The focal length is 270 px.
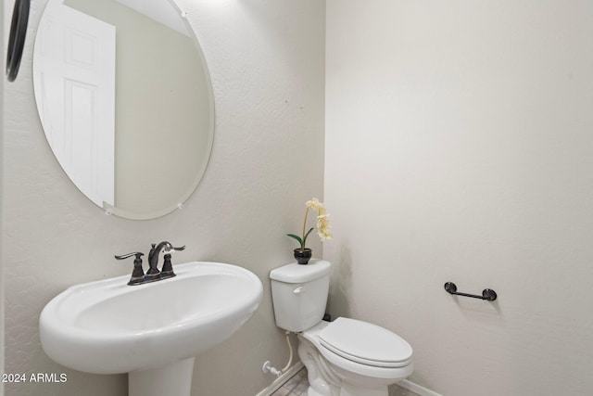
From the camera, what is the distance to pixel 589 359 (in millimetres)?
1045

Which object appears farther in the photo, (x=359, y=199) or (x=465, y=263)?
(x=359, y=199)

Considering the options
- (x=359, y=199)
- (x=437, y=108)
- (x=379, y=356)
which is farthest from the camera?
(x=359, y=199)

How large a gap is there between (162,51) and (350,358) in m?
1.43

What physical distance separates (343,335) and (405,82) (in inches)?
53.5

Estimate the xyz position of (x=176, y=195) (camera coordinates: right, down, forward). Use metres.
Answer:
(-0.46, -0.01, 1.04)

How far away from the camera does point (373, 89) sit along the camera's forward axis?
5.20ft

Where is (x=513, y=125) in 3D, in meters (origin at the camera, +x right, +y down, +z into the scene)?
(0.96, -0.32, 1.19)

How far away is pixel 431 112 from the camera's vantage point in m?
1.39

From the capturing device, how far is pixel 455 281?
133 cm

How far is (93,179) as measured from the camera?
842mm

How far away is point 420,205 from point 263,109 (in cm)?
96

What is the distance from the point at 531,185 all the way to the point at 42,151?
1767mm

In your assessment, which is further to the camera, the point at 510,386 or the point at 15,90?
the point at 510,386

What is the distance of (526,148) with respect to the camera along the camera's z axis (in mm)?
1160

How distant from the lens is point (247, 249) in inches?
50.9

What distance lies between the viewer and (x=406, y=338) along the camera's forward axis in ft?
4.85

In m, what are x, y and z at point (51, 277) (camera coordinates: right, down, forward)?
(-0.70, 0.23, 0.77)

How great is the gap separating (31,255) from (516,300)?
1774 millimetres

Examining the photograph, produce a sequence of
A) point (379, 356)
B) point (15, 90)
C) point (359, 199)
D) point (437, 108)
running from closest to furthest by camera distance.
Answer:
point (15, 90)
point (379, 356)
point (437, 108)
point (359, 199)

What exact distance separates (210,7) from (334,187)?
45.0 inches

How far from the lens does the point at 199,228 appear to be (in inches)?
43.6

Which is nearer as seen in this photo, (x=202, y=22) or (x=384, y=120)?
(x=202, y=22)
